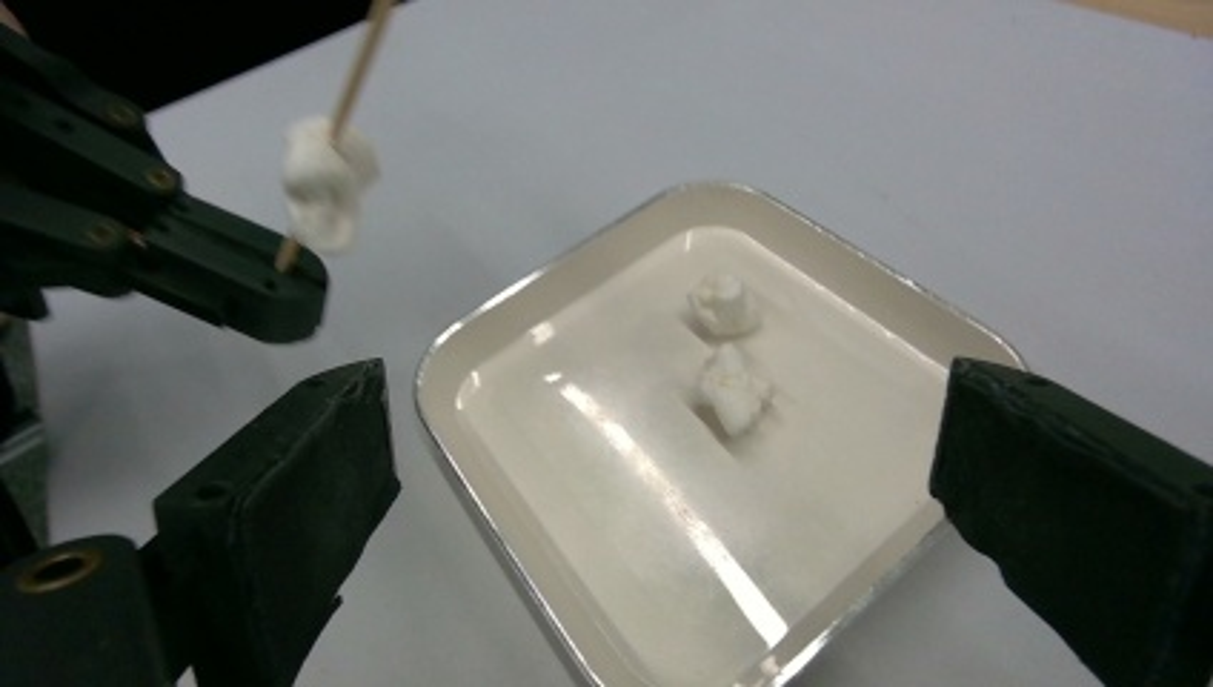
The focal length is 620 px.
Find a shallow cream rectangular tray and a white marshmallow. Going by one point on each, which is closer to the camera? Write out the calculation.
Shallow cream rectangular tray: pixel (696, 545), depth ≈ 17.5 cm
White marshmallow: pixel (330, 173), depth ≈ 11.3 cm
Comparison: 11.3 < 17.5
Answer: white marshmallow
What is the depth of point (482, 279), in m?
0.262
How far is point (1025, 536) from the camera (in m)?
0.076
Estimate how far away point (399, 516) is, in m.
0.199
